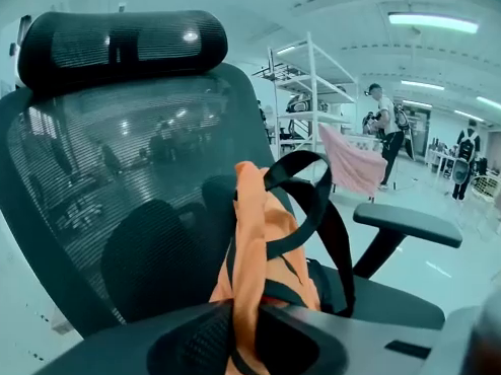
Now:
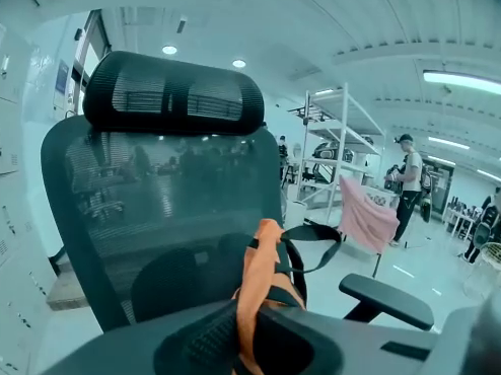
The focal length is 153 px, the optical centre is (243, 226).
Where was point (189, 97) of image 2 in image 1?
[138, 42]
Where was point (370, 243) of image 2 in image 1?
[361, 188]
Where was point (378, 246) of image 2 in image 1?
[370, 190]
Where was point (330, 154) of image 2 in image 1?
[304, 106]
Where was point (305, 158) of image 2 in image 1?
[279, 116]
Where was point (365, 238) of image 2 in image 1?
[355, 184]
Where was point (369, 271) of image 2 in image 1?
hidden
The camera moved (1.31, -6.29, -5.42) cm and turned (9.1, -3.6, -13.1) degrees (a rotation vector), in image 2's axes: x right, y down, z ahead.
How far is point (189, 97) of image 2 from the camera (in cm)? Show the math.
Match in image 1: (138, 42)
Lens distortion: too large to triangulate
Depth ≈ 23.1 cm
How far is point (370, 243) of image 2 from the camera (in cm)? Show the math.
Match in image 1: (361, 188)
Lens distortion: too large to triangulate
Depth ≈ 126.3 cm
